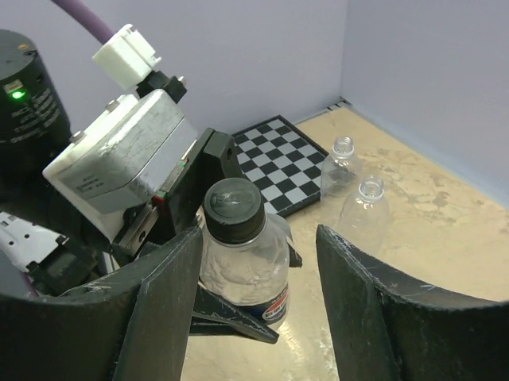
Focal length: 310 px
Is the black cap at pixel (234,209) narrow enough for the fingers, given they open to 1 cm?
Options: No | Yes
No
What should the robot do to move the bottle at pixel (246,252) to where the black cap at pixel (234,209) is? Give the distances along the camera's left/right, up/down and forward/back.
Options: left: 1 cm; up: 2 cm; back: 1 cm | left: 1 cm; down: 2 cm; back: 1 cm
left: 1 cm; up: 2 cm; back: 1 cm
